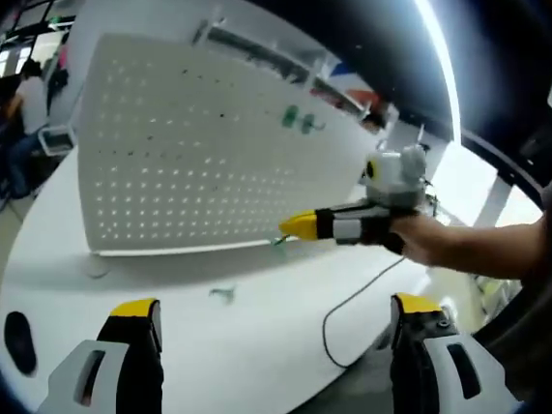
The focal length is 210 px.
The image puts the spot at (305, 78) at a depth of 258.3cm.
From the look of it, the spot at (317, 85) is 282.6cm from the camera.
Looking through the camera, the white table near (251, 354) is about 26.0cm away.
